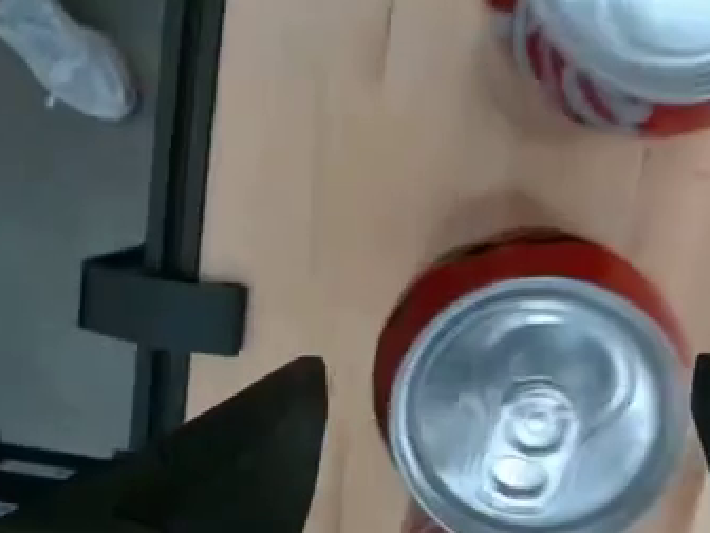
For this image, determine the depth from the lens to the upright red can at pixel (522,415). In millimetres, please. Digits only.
121
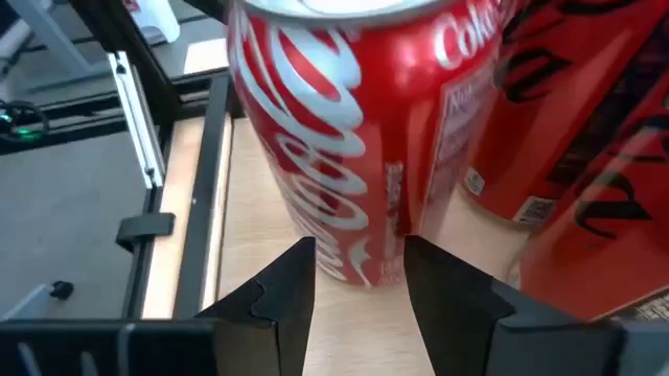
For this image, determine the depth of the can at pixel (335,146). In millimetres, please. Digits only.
79
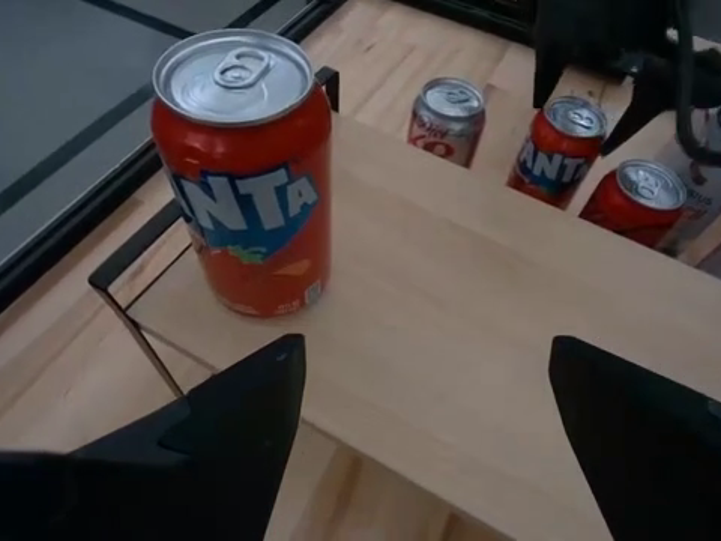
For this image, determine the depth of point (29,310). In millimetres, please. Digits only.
405
